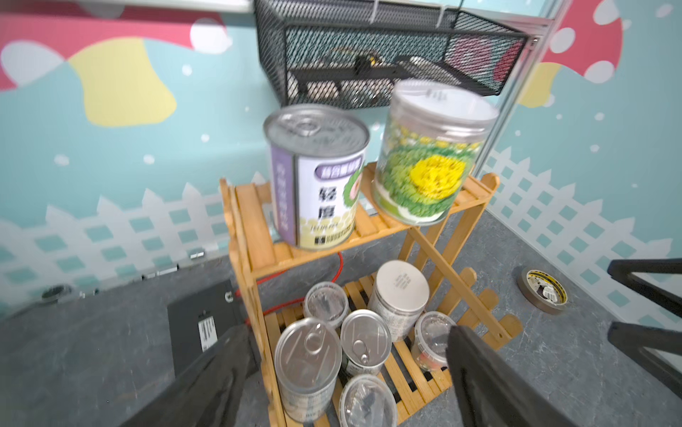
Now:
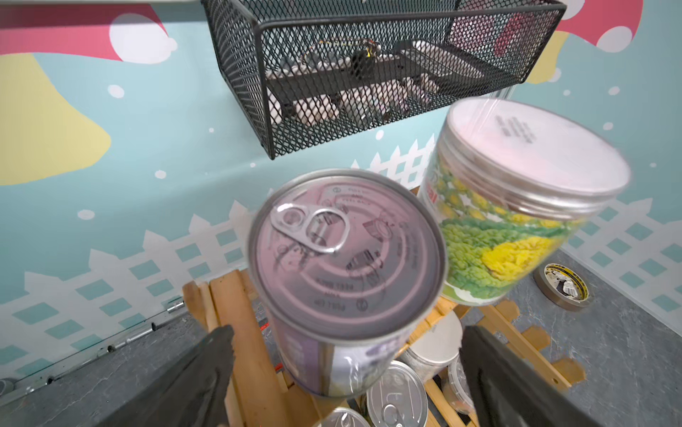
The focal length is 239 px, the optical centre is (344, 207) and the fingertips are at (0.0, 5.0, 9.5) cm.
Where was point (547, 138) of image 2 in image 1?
[454, 101]
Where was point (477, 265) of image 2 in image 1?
[408, 183]
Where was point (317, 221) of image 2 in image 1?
[302, 123]
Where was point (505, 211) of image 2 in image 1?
[417, 135]
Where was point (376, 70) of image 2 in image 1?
[373, 71]
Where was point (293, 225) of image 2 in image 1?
[289, 123]
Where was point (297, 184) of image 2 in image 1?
[293, 107]
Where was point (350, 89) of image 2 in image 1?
[350, 80]
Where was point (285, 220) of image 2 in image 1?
[285, 121]
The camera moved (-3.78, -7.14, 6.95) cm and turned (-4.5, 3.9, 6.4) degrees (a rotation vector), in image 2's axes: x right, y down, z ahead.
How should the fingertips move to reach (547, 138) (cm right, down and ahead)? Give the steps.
Same point in image 1: (454, 101)
Lens distortion: small
Without the rotation = (454, 101) rotated by (4.5, -3.9, -6.4) degrees = (425, 70)
Disparity in x = 425 - 547 = -122 px
Pixels from centre = 425 - 344 = 81 px
Depth = (focal length * move right - pixels from centre * move ahead) / disparity = (239 * (-3.78) - 81 * 6.95) / (-122) = (-903.42 - 562.95) / (-122) = -1466.37 / (-122) = 12.0 cm
Right of the camera ≈ 10.2 cm
Down from the camera ≈ -3.2 cm
Offset = (right, down, depth) - fingertips = (10.2, -3.2, 12.0) - (0.0, 5.0, 9.5) = (10.2, -8.2, 2.5) cm
Would the fingertips close on that exact spot? no
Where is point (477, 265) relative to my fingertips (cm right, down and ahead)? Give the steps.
Same point in image 1: (408, 183)
Lens distortion: small
Without the rotation = (408, 183) rotated by (4.5, -3.9, -6.4) degrees = (387, 158)
Disparity in y = 158 - 265 = -107 px
Pixels from centre = 158 - 207 = -49 px
Depth = (focal length * move down - pixels from centre * move ahead) / disparity = (239 * (-7.14) - (-49) * 6.95) / (-107) = (-1706.46 - (-340.55)) / (-107) = -1365.91 / (-107) = 12.8 cm
Right of the camera = (x - centre x) * depth / focal length = (477 - 344) * 12.8 / 239 = 7.1 cm
Down from the camera = (y - centre y) * depth / focal length = (265 - 207) * 12.8 / 239 = 3.1 cm
Offset = (right, down, depth) - fingertips = (7.1, 3.1, 12.8) - (0.0, 5.0, 9.5) = (7.1, -1.9, 3.3) cm
Would the fingertips close on that exact spot? no
